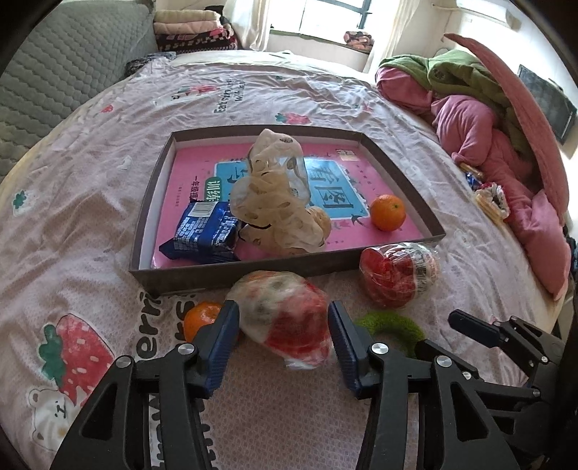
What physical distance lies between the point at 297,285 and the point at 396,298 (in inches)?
3.22

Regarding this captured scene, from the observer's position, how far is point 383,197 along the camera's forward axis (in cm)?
21.3

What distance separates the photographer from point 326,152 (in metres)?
0.31

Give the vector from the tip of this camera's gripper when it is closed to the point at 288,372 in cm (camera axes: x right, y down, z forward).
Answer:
(0.3, 5.2, 0.9)

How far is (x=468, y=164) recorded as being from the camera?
44.0 cm

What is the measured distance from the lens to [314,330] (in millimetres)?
115

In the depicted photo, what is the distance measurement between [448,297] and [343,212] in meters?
0.15

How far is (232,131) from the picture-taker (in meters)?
0.28

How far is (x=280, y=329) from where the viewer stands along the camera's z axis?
0.11 metres

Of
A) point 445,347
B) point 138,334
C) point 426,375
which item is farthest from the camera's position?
point 445,347

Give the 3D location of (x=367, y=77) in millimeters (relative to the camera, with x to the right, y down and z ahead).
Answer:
(505, -1048, 1009)

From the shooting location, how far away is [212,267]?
14.5 centimetres

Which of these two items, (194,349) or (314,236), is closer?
(194,349)

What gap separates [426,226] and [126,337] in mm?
318

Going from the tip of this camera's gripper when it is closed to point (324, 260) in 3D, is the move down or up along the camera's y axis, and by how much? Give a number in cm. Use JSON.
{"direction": "up", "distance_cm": 2.6}

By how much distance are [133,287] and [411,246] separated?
0.23 m

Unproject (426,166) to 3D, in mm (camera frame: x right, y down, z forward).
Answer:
(293, -171, 376)

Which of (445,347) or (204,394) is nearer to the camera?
(204,394)

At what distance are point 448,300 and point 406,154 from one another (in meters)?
0.33

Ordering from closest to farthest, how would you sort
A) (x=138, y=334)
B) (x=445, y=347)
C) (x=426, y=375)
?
(x=426, y=375) < (x=138, y=334) < (x=445, y=347)

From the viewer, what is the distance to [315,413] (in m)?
0.13

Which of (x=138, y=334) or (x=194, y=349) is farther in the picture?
(x=138, y=334)

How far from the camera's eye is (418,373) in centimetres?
6.3

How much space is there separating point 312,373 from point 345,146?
33.0cm

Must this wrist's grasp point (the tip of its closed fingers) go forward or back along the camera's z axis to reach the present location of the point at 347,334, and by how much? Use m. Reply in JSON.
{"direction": "back", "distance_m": 0.042}

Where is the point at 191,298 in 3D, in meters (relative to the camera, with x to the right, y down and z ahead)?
(-0.073, 0.039, 0.159)

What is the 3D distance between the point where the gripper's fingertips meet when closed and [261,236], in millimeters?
55
